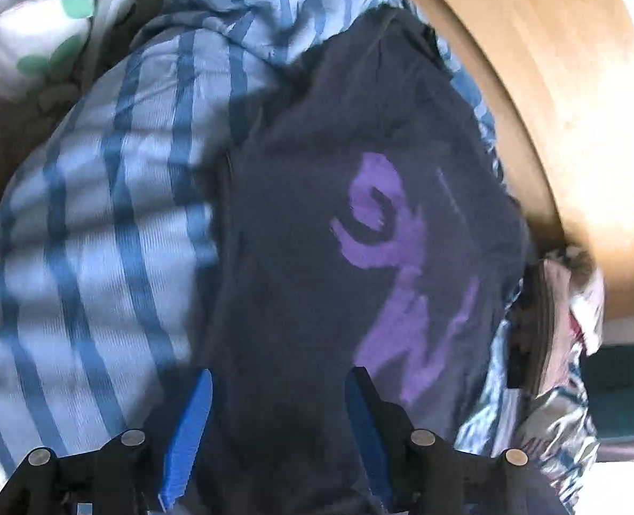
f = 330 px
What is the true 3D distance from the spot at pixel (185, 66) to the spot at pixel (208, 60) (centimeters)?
about 1.8 centimeters
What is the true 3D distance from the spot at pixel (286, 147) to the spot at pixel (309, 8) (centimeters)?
about 12.6 centimeters
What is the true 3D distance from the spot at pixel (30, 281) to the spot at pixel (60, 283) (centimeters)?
about 1.9 centimeters
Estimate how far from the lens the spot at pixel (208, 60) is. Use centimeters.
about 20.5 centimeters
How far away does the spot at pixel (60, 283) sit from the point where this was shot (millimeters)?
about 136 millimeters
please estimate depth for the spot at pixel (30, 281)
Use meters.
about 0.127 meters
